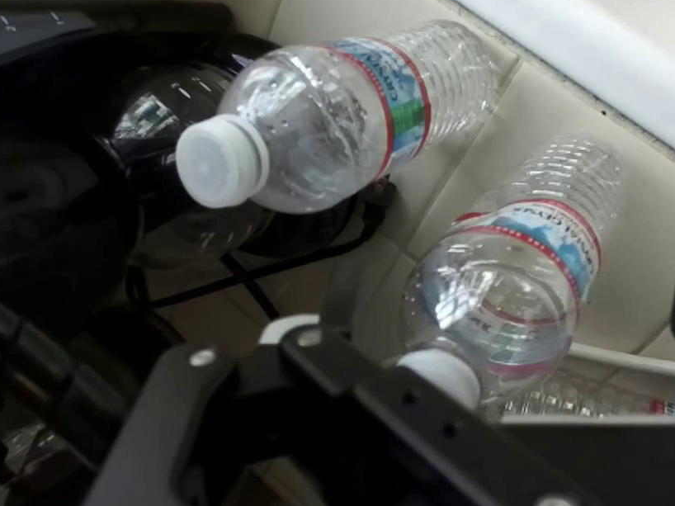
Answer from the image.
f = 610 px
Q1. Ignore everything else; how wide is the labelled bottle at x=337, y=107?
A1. About 57 mm across.

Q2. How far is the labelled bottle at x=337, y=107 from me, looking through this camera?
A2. 216 mm, roughly.

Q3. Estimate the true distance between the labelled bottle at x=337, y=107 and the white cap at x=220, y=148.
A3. roughly 46 mm

